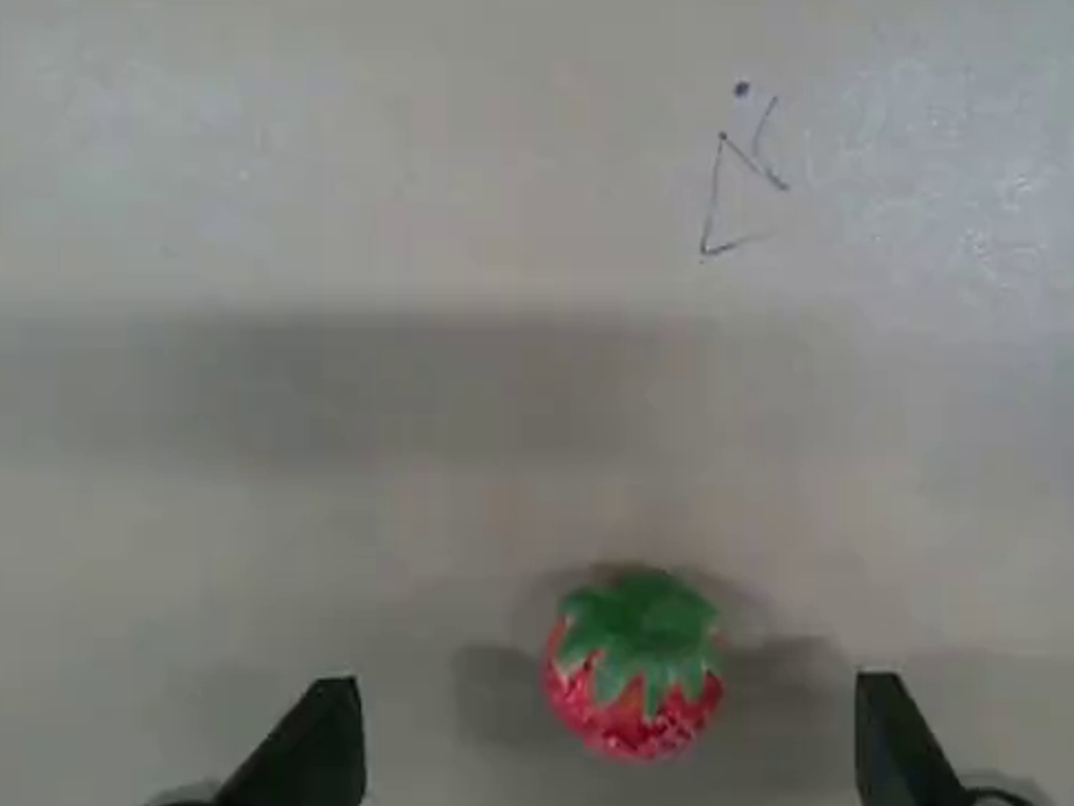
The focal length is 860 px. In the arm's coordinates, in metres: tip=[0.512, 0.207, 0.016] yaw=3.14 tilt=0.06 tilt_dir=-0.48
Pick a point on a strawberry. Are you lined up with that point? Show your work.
Strawberry: at (632, 663)
Where the gripper would land: (615, 682)
Gap right in the image ≈ 0.003 m
Gap up in the image ≈ 0.007 m
Image right, in the arm's axes = (cos(yaw), sin(yaw)) = (cos(3.14), sin(3.14)) = (-1.000, 0.002)
Image up, in the arm's axes = (-sin(yaw), cos(yaw)) = (-0.002, -1.000)
Move = gap right · image right + gap up · image up = 0.003 · (-1.000, 0.002) + 0.007 · (-0.002, -1.000) = (-0.003, -0.007) m
Goal = tip + move = (0.512, 0.207) + (-0.003, -0.007) = (0.509, 0.200) m
Length of the move = √((-0.003)² + (-0.007)²) = 0.008 m
Lined up (within 0.02 m)? 0.008 < 0.02, so yes
